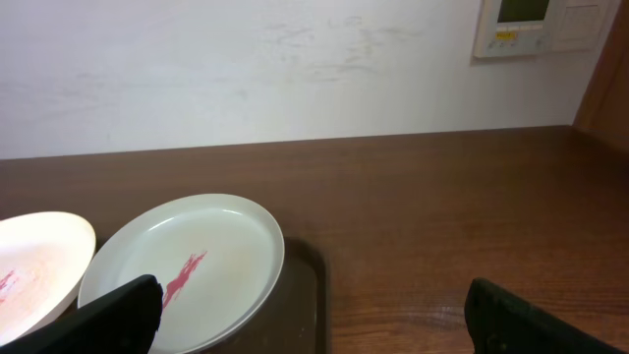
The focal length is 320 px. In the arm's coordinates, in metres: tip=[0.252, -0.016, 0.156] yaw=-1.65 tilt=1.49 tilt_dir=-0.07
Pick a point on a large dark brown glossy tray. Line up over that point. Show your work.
Large dark brown glossy tray: pixel (287, 327)
Where the gripper would land: below the picture
Offset right in the picture ≈ -0.030 m
Offset up in the picture ≈ 0.108 m
Picture right, in the arm's axes = (cos(yaw), sin(yaw)) = (cos(-1.65), sin(-1.65)) = (-0.079, -0.997)
Picture up, in the arm's axes = (-sin(yaw), cos(yaw)) = (0.997, -0.079)
Move = offset right · picture right + offset up · picture up = -0.030 · (-0.079, -0.997) + 0.108 · (0.997, -0.079) = (0.110, 0.021) m
Target = tip + move = (0.252, -0.016) + (0.110, 0.021) = (0.362, 0.005) m
Length of the move = √(0.110² + 0.021²) = 0.112 m
Lined up already (within 0.02 m)? 0.112 ≥ 0.02, so no
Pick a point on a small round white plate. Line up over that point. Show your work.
Small round white plate: pixel (203, 241)
Where the gripper would land: below the picture
Offset right in the picture ≈ -0.127 m
Offset up in the picture ≈ 0.203 m
Picture right, in the arm's axes = (cos(yaw), sin(yaw)) = (cos(-1.65), sin(-1.65)) = (-0.079, -0.997)
Picture up, in the arm's axes = (-sin(yaw), cos(yaw)) = (0.997, -0.079)
Move = offset right · picture right + offset up · picture up = -0.127 · (-0.079, -0.997) + 0.203 · (0.997, -0.079) = (0.212, 0.111) m
Target = tip + move = (0.252, -0.016) + (0.212, 0.111) = (0.464, 0.095) m
Length of the move = √(0.212² + 0.111²) = 0.239 m
Lined up already (within 0.02 m)? 0.239 ≥ 0.02, so no
